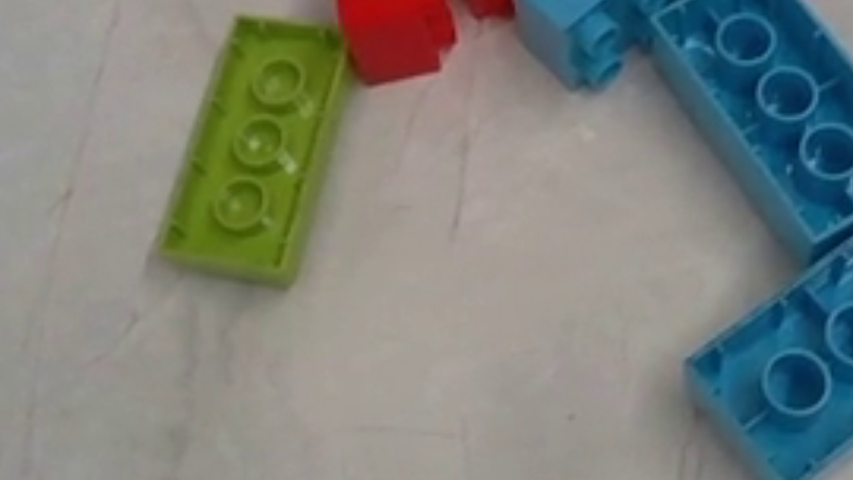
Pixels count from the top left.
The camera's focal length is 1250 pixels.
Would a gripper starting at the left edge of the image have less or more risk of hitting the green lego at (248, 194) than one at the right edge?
More

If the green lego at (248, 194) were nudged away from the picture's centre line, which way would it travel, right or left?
Left

